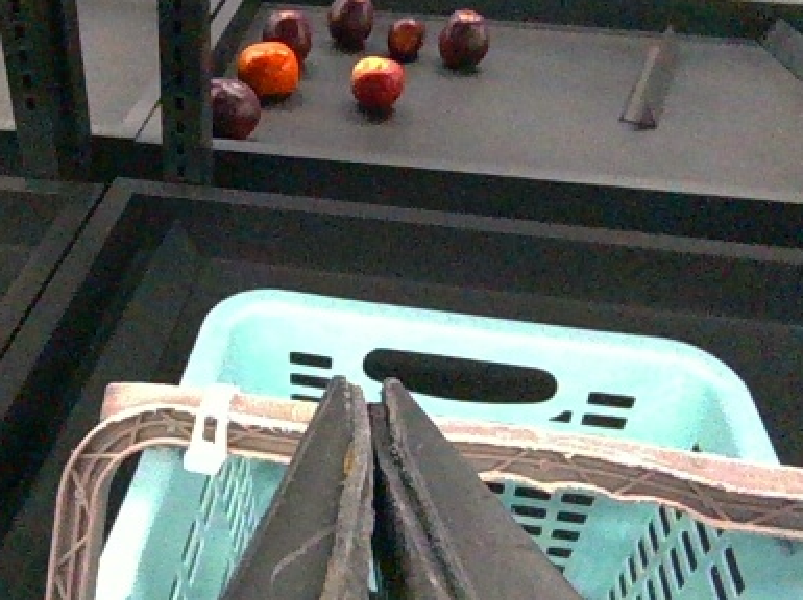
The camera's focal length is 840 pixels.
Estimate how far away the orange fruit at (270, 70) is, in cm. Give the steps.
Actual size ≈ 8.8 cm
Edge pixels: (238, 70), (299, 70)
Apparent size = 299 - 238 = 61 px
Depth = focal length × actual size / apparent size = 840 × 8.8 / 61 = 121.2 cm
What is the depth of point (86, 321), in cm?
71.1
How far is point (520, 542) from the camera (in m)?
0.07
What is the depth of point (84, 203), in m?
0.83
